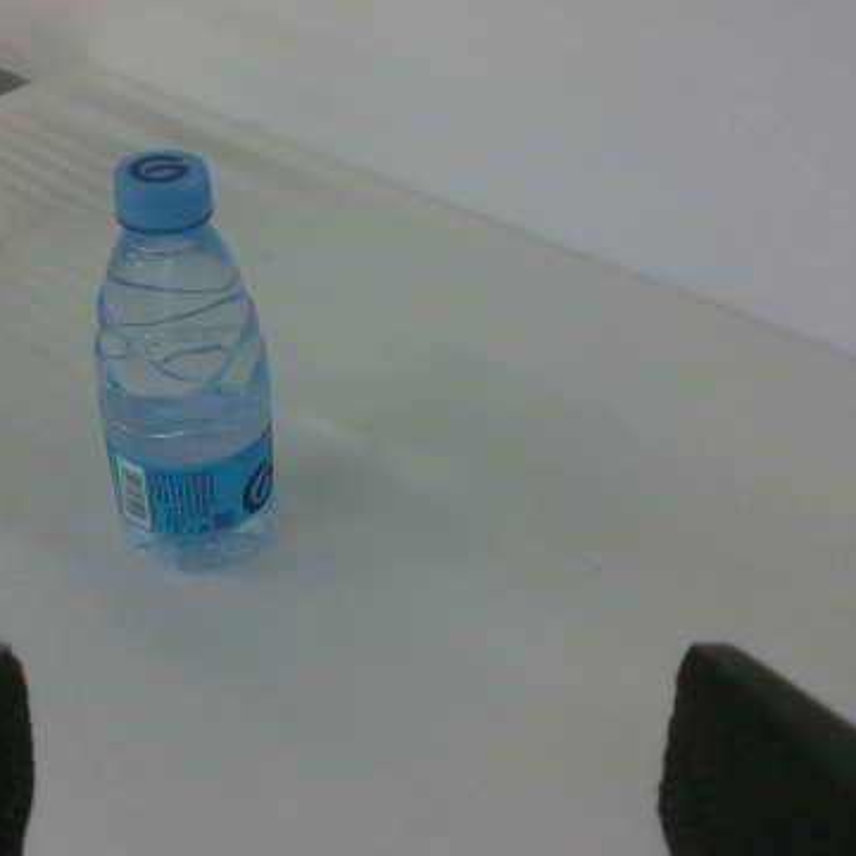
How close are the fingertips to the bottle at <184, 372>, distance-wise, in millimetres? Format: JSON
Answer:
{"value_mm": 264}
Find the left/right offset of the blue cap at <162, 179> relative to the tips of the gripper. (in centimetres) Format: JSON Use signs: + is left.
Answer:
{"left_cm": 5.1}
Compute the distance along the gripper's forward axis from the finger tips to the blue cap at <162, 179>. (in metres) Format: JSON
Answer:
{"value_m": 0.253}
